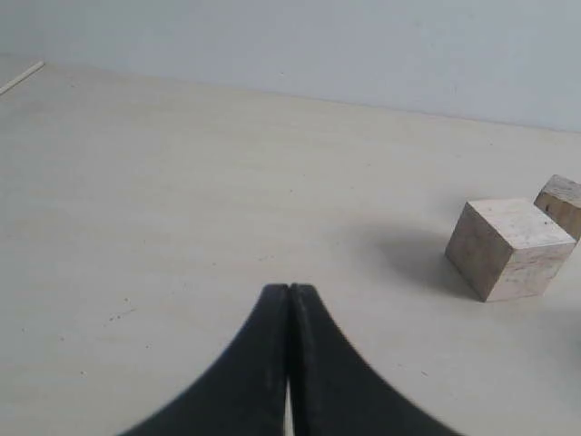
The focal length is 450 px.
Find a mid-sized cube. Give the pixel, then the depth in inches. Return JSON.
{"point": [508, 246], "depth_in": 12.7}
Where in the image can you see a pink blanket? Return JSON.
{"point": null}
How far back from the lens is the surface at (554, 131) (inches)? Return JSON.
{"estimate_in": 25.9}
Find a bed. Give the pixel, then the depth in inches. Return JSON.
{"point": null, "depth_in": null}
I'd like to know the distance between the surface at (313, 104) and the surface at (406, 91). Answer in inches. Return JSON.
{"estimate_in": 5.3}
